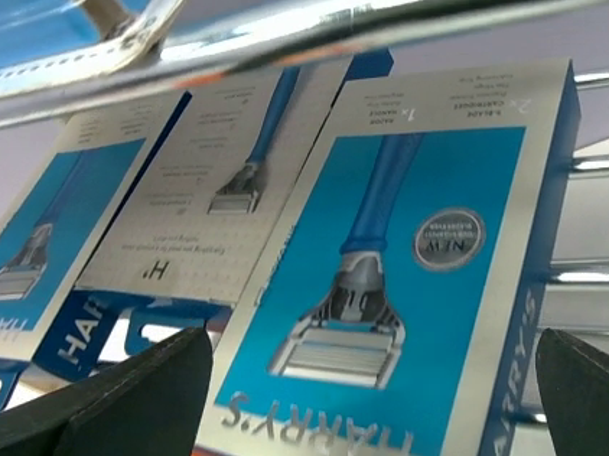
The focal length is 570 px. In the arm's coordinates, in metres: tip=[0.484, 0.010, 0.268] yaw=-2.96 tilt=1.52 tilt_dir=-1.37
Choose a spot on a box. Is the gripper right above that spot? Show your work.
Box: at (368, 381)
Going straight down, the gripper lands at: (420, 395)
Error right in the picture ~ -0.018 m
Error up in the picture ~ 0.008 m
Picture right, in the arm's axes = (cos(yaw), sin(yaw)) = (cos(-2.96), sin(-2.96)) = (-0.984, -0.181)
Picture up, in the arm's axes = (-sin(yaw), cos(yaw)) = (0.181, -0.984)
Move = error right * picture right + error up * picture up = -0.018 * (-0.984, -0.181) + 0.008 * (0.181, -0.984) = (0.019, -0.005) m
New position = tip + move = (0.484, 0.010) + (0.019, -0.005) = (0.503, 0.005) m
Distance to move = sqrt(0.019**2 + (-0.005)**2) = 0.01965 m
Lined up (within 0.02 m)? 0.01965 < 0.02, so yes
